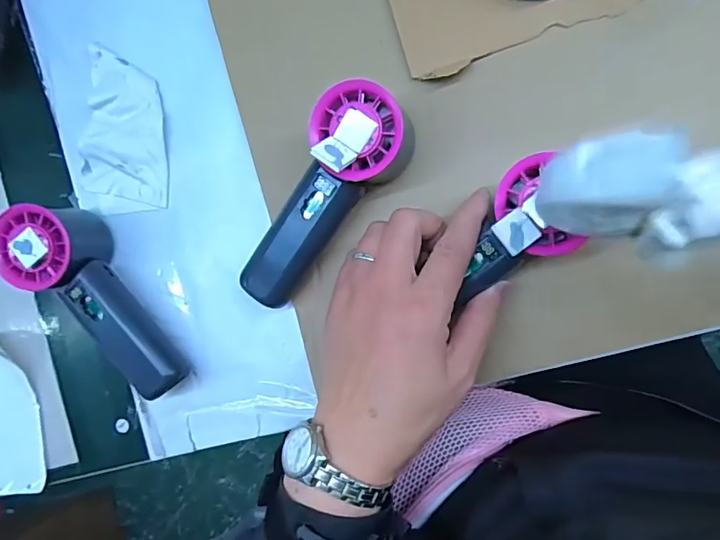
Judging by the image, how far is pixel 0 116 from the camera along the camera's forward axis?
40.3cm

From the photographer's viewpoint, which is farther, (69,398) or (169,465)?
(169,465)

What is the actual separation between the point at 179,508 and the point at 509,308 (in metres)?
1.14

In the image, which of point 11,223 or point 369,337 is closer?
point 369,337

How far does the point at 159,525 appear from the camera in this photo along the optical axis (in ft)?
4.01

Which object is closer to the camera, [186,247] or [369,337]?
[369,337]

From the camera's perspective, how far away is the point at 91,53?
376 mm

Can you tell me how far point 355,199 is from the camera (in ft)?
1.03

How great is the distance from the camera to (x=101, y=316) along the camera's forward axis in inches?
13.79

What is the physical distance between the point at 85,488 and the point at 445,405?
1177mm

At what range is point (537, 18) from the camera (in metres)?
0.32

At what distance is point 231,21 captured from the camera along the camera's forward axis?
0.36 m

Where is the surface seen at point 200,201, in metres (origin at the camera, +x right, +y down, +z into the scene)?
(-0.118, -0.051, 0.371)

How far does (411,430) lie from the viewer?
25.4 centimetres

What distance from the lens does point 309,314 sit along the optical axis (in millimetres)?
351

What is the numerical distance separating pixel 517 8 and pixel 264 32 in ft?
0.57

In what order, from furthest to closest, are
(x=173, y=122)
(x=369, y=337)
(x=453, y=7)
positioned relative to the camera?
(x=173, y=122), (x=453, y=7), (x=369, y=337)

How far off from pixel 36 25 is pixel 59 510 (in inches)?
41.54

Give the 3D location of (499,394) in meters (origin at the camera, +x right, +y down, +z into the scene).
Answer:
(0.109, 0.097, 0.378)

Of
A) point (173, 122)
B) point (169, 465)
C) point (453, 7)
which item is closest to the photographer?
point (453, 7)

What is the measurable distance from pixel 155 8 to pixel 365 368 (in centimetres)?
31.4

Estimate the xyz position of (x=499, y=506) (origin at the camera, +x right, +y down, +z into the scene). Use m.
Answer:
(0.080, 0.136, 0.278)

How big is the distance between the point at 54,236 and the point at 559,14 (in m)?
0.36
